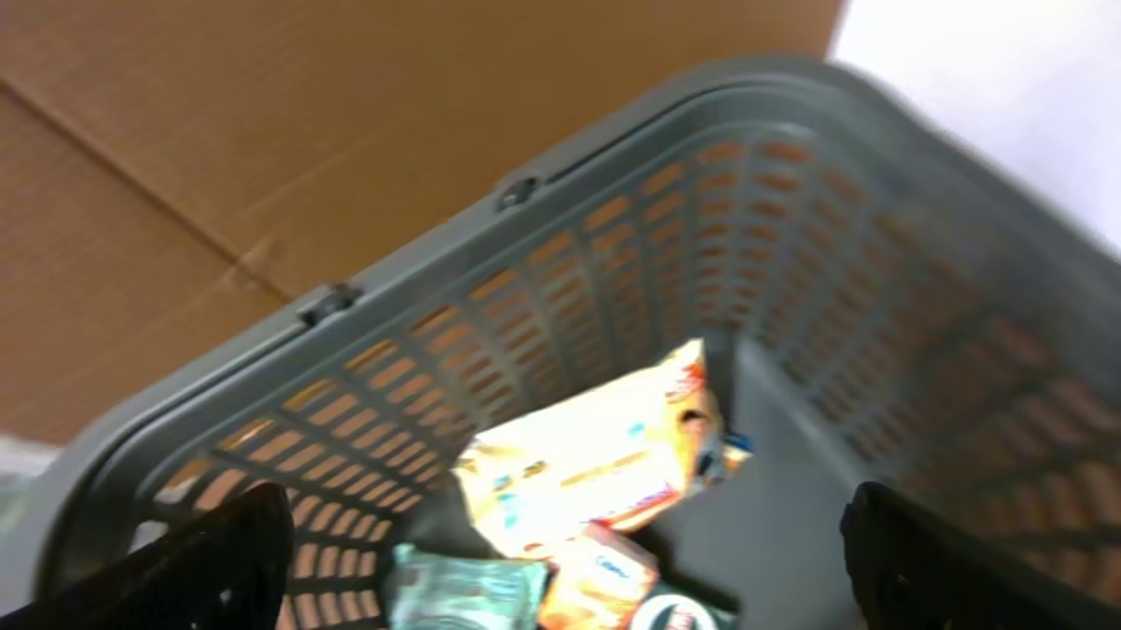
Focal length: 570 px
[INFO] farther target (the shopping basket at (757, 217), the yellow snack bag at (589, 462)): yellow snack bag
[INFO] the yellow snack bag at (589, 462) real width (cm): 9.8
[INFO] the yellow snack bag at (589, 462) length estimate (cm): 19.0
